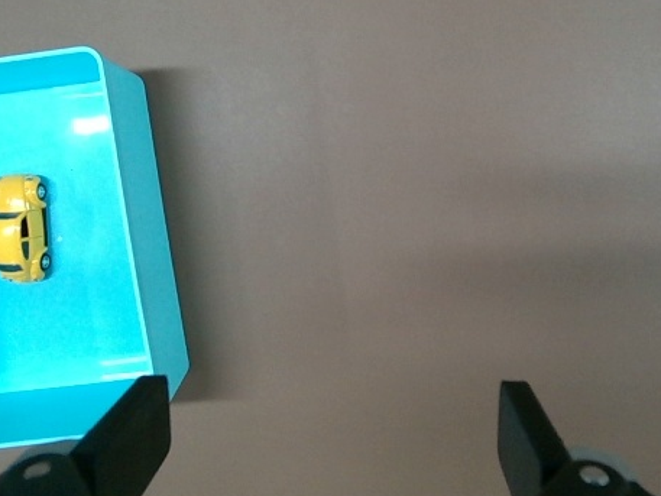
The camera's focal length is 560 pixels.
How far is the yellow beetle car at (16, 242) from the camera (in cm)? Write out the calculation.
Real size ≈ 10.0 cm
Opposite edges: (14, 175), (18, 281)
Apparent size = sqrt((18 - 14)^2 + (281 - 175)^2) = 106 px
Distance = focal length * real size / apparent size = 560 * 10.0 / 106 = 52.8 cm
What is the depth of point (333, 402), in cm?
56.5
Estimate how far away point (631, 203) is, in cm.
54.2
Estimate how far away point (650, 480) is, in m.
0.568
